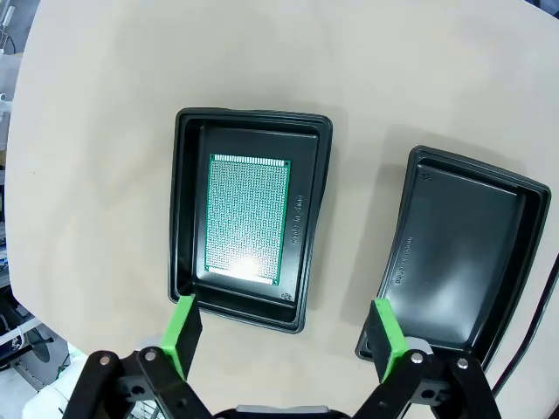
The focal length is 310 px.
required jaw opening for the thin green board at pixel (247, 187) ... 8 cm
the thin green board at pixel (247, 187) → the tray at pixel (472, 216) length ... 21 cm
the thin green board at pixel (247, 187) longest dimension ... 12 cm
